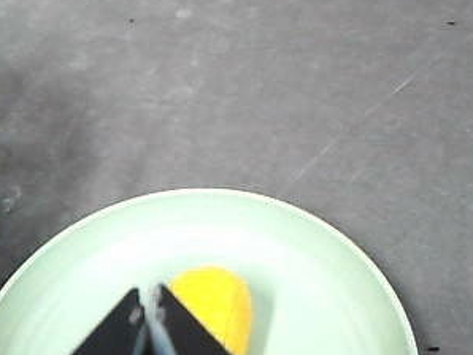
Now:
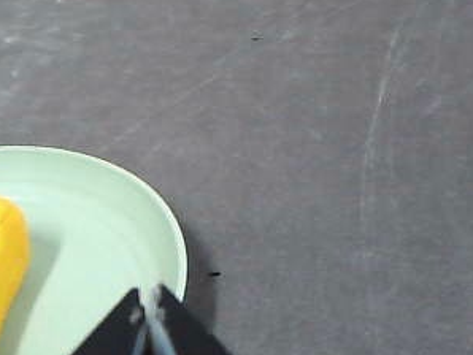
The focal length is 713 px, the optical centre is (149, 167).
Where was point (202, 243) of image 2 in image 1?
[416, 308]
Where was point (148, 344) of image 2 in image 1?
on the gripper
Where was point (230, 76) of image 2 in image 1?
[428, 79]
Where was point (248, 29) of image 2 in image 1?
[442, 8]
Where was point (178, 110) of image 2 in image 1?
[374, 124]
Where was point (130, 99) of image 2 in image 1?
[320, 105]
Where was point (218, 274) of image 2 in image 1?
[436, 350]
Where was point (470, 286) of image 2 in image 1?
out of view
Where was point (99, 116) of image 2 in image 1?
[290, 128]
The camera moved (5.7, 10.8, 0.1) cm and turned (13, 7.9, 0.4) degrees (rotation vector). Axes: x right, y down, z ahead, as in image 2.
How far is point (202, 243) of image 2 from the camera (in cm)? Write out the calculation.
Match in image 1: (416, 308)
Lens distortion: small
With the camera's turn undone = (416, 308) rotated by (-13, -7.9, -0.4) degrees = (325, 476)
Parallax in y = 476 − 243 = 233 px
Pixels from centre = 476 − 167 = 309 px
Depth = (focal length × move down − pixels from centre × move ahead) / parallax = (713 × 10.8 − 309 × 0.1) / 233 = (7700.4 − 30.9) / 233 = 7669.5 / 233 = 32.9 cm
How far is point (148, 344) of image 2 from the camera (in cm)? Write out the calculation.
Match in image 1: it moves with the camera, so can't triangulate
Estimated depth ≈ 11.2 cm
